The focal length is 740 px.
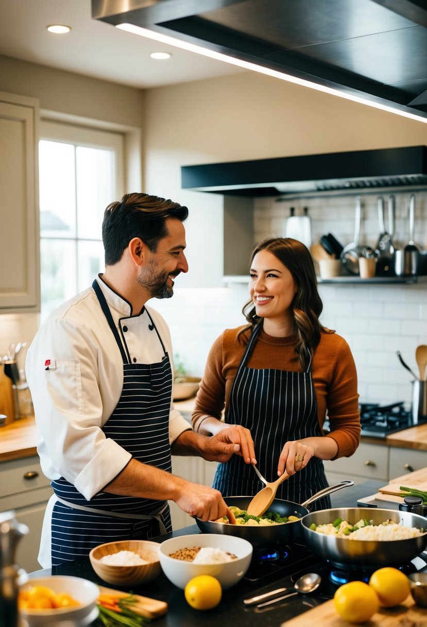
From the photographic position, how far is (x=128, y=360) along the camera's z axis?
2.14 metres

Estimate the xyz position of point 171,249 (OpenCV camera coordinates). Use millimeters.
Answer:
(-123, -190, 2189)

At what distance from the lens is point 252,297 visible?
2670 mm

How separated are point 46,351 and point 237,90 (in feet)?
9.59

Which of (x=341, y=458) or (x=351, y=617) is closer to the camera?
(x=351, y=617)

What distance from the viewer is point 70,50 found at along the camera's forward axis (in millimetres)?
3898

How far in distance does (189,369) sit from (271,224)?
3.70 ft

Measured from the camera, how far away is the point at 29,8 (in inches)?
128

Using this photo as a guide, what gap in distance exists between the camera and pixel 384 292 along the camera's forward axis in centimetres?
415

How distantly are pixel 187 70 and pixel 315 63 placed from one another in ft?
8.90

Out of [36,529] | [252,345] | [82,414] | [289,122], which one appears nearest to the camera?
[82,414]

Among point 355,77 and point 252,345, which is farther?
point 252,345

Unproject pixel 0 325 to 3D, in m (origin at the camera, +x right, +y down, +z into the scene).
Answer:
(-1.21, 0.07, 4.20)

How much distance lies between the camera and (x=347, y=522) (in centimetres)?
187

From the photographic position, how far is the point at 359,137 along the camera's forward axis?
399cm

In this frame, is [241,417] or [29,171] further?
[29,171]

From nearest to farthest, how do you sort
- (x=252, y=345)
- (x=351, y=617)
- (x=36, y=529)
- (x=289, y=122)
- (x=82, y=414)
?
(x=351, y=617)
(x=82, y=414)
(x=252, y=345)
(x=36, y=529)
(x=289, y=122)

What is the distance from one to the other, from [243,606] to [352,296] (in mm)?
2885

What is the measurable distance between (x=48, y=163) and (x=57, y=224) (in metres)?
0.37

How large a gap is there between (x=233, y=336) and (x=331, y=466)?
50.4 inches

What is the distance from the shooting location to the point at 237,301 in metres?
4.77

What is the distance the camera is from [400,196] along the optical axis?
13.3 ft

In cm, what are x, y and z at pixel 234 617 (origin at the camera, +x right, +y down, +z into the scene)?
(4, 63, 152)
